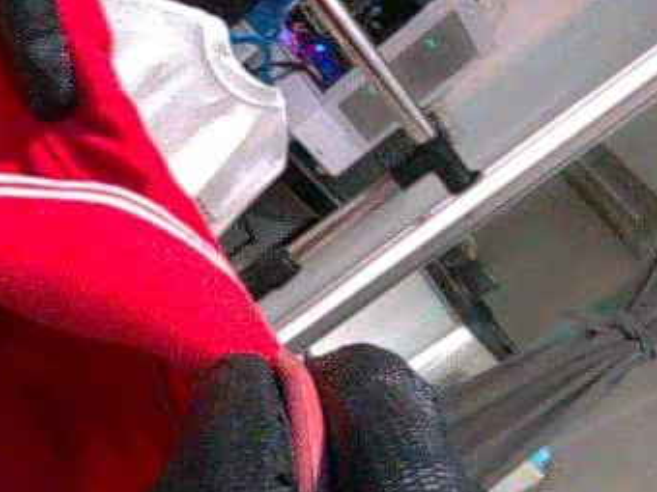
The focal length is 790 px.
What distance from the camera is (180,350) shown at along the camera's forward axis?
0.122m

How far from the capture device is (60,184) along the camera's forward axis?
160 mm

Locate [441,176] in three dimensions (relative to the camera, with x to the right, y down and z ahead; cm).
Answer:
(9.9, -6.1, 72.1)

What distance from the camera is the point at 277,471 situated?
0.215ft

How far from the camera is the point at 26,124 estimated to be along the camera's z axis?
0.603ft

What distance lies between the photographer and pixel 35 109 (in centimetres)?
18.2

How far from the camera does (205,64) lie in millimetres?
648

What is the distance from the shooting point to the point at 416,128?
0.709 meters

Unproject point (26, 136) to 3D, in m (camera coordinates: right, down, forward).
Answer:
(-0.073, -0.027, 0.183)

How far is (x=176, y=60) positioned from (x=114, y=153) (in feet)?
1.571

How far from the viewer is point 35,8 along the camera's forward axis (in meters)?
0.174

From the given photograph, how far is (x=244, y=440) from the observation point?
0.224 feet

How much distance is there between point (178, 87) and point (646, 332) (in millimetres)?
1199

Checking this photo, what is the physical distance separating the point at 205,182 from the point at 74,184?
575mm

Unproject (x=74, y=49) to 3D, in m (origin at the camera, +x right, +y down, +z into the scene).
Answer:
(-0.063, -0.049, 0.190)
